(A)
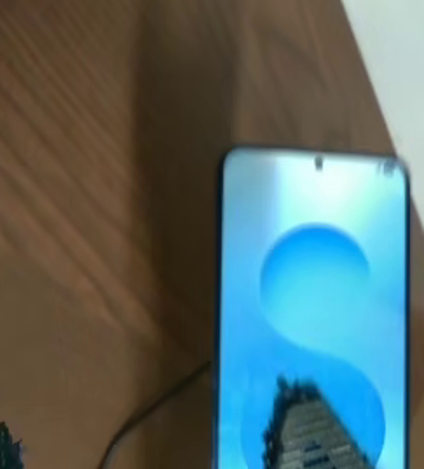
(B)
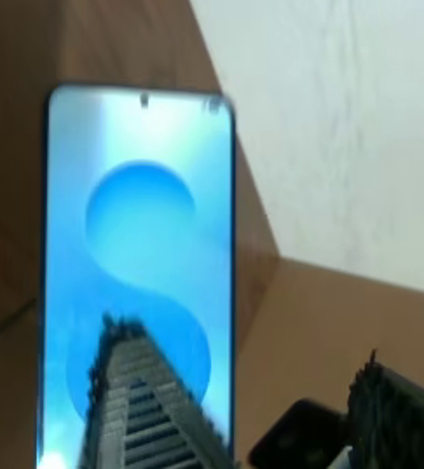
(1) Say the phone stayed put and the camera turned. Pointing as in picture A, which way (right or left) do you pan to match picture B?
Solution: Right.
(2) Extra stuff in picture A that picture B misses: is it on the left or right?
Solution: Left.
